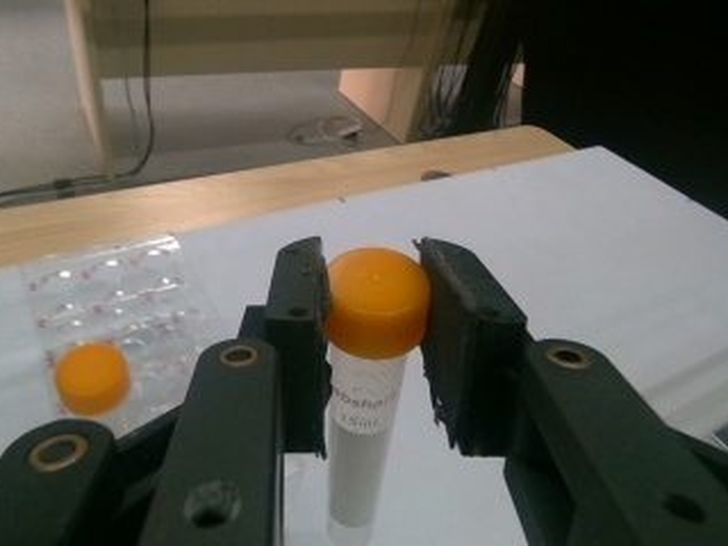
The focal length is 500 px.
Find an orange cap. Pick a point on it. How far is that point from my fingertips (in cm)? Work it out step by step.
Where the fingertips would meet: pixel (362, 305), depth ≈ 11.4 cm
Orange cap: pixel (378, 278), depth ≈ 10.0 cm
Forward = object depth − fingertip depth = 10.0 − 11.4 = -1.4 cm
Right of the fingertips ≈ 0.2 cm
Down from the fingertips ≈ -0.6 cm
Distance = √(forward² + right² + down²) = √((-1.4)² + 0.2² + (-0.6)²) = 1.5 cm
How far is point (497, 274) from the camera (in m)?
0.407
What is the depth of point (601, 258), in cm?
44.6
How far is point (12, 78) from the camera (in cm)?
205.9
